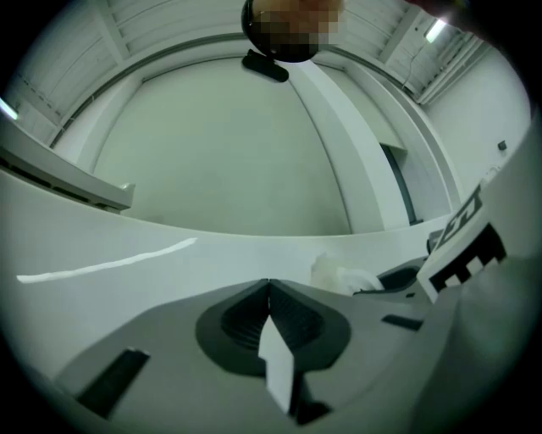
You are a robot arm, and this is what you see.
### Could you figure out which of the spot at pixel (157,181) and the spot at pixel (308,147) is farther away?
the spot at pixel (308,147)

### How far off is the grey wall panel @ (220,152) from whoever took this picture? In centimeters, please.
51.1 cm

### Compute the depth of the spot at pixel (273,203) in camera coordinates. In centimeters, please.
50.7 cm

